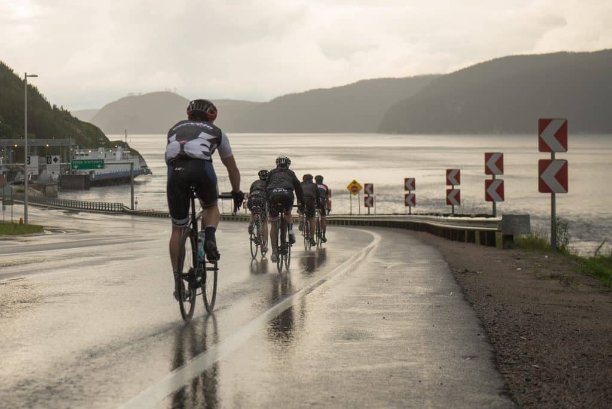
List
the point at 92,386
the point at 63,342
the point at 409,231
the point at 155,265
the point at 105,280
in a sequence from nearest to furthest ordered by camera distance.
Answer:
1. the point at 92,386
2. the point at 63,342
3. the point at 105,280
4. the point at 155,265
5. the point at 409,231

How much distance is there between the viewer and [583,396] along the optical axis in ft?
16.1

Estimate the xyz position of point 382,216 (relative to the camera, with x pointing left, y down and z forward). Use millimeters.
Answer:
(-4155, 668, 45031)

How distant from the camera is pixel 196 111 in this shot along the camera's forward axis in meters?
7.30

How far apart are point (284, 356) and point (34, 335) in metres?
1.95

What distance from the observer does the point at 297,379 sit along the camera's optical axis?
16.8 feet

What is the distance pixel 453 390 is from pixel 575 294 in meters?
6.11

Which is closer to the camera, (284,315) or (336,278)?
(284,315)

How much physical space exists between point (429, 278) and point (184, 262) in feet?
17.3

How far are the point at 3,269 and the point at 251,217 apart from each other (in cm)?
601

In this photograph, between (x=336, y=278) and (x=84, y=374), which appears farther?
(x=336, y=278)

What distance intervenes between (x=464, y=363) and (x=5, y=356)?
3122mm

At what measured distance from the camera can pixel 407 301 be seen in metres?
8.98

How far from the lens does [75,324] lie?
6.76m

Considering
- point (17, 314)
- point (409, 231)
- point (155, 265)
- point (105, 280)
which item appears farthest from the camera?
point (409, 231)

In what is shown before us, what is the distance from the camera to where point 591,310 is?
898 centimetres

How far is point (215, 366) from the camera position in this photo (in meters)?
5.45

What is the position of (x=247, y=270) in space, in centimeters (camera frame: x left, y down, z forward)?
(89, 100, 1251)

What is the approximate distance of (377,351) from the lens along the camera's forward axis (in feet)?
19.9

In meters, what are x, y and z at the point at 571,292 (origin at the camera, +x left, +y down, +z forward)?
(-3.44, 1.14, 10.70)

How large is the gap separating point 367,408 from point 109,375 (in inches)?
65.2

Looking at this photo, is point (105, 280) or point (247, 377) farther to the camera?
point (105, 280)

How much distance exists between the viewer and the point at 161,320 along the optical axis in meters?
7.13
